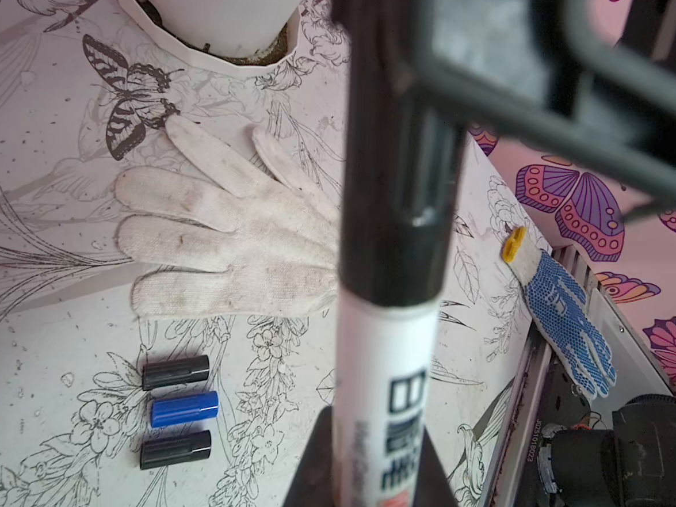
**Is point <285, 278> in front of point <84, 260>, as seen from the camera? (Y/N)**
N.

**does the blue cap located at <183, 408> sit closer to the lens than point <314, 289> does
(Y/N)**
Y.

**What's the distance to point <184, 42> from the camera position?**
Roughly 305 mm.

